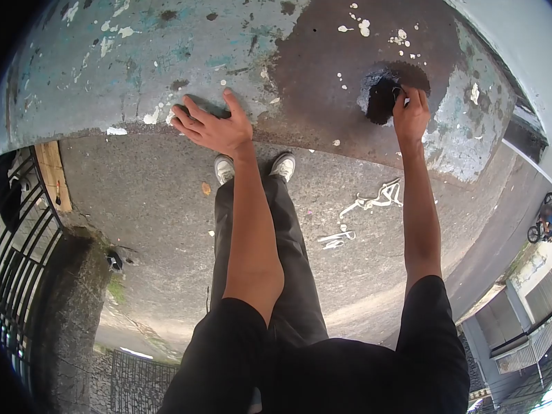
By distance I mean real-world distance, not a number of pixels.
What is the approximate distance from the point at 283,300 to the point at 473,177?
0.83 m

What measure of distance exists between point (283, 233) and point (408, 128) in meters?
0.52

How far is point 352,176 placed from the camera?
1150 millimetres

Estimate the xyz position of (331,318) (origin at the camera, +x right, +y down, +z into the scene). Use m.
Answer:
(0.777, 1.650, 2.730)

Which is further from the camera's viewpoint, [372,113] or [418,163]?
[372,113]

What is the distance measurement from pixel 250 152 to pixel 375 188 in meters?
1.10

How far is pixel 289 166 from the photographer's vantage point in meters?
1.02

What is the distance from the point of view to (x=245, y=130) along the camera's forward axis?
0.37 m

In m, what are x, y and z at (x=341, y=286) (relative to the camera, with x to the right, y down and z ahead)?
(0.674, 0.836, 2.025)

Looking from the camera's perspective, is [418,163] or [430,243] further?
[418,163]

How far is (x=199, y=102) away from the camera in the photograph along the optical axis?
34.4 cm

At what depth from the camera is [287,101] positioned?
0.36 metres

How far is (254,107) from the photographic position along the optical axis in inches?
14.39

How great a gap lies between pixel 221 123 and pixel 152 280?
5.886ft

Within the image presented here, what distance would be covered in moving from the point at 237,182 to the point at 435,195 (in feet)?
5.54

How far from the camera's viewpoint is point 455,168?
1.660 feet

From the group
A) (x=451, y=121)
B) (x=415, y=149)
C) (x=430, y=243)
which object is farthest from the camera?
(x=451, y=121)

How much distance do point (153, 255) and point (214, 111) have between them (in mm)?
1429

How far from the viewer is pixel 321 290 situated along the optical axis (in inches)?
78.12

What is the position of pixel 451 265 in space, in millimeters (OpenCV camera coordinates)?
(3187, 1081, 2772)

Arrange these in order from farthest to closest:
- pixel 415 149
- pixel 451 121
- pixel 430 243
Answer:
1. pixel 451 121
2. pixel 415 149
3. pixel 430 243

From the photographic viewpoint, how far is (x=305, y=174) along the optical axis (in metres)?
1.10
